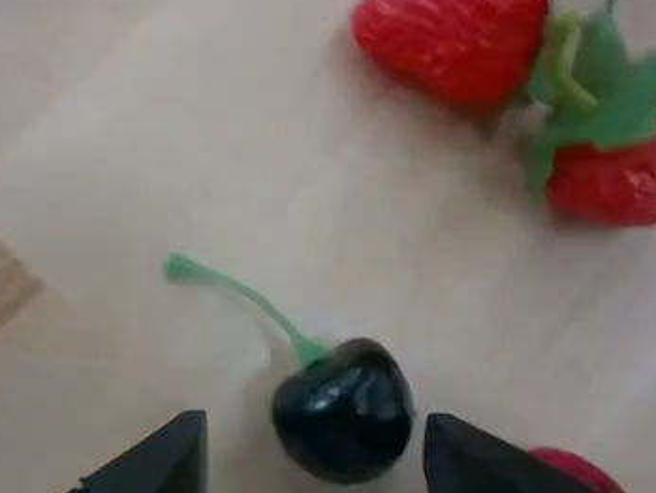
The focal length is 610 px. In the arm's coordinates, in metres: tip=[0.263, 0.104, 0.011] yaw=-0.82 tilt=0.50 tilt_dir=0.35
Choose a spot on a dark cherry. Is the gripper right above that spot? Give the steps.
Dark cherry: at (346, 411)
Spot straight below the gripper: (318, 438)
Gap right in the picture ≈ 0.002 m
Gap up in the picture ≈ 0.005 m
Picture right, in the arm's axes = (cos(yaw), sin(yaw)) = (cos(-0.82), sin(-0.82)) = (0.682, -0.731)
Picture up, in the arm's axes = (-sin(yaw), cos(yaw)) = (0.731, 0.682)
Move = gap right * picture right + gap up * picture up = 0.002 * (0.682, -0.731) + 0.005 * (0.731, 0.682) = (0.005, 0.002) m
New position = tip + move = (0.263, 0.104) + (0.005, 0.002) = (0.268, 0.106) m
Distance to move = sqrt(0.005^2 + 0.002^2) = 0.005 m
Lined up (within 0.02 m)? 0.005 < 0.02, so yes
